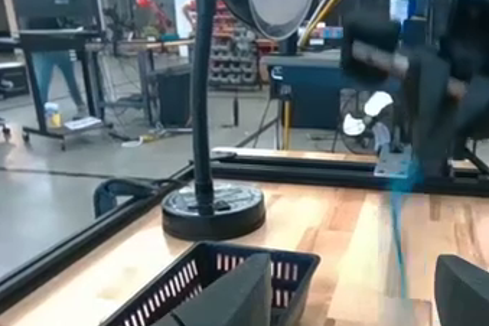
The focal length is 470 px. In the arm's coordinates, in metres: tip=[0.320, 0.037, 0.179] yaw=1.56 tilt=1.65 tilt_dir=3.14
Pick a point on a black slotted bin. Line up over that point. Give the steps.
Black slotted bin: at (208, 261)
Going straight down, the gripper lands: below the picture
Gap right in the picture ≈ -0.099 m
Gap up in the picture ≈ 0.272 m
Picture right, in the arm's axes = (cos(yaw), sin(yaw)) = (cos(1.56), sin(1.56)) = (0.011, 1.000)
Picture up, in the arm's axes = (-sin(yaw), cos(yaw)) = (-1.000, 0.011)
Move = gap right × picture right + gap up × picture up = -0.099 × (0.011, 1.000) + 0.272 × (-1.000, 0.011) = (-0.273, -0.096) m
Target = tip + move = (0.320, 0.037) + (-0.273, -0.096) = (0.047, -0.059) m
Length of the move = √((-0.273)² + (-0.096)²) = 0.289 m
Already lined up (within 0.02 m)? 0.289 ≥ 0.02, so no
